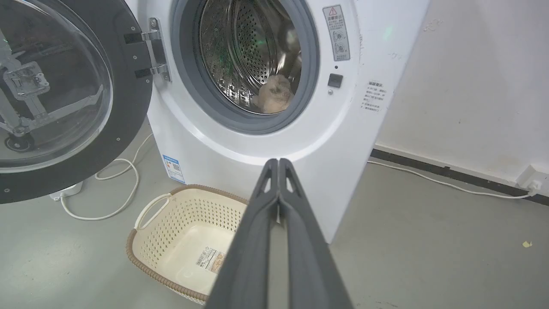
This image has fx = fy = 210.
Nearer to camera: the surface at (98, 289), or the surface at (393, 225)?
Going with the surface at (98, 289).
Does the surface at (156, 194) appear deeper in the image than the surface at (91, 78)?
Yes
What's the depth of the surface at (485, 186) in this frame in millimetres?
I'd say 838 millimeters.
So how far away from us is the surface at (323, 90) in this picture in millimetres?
I'd say 388 millimeters.
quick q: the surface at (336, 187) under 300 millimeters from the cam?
No
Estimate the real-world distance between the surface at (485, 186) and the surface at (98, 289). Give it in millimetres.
Looks like 1390 millimeters.
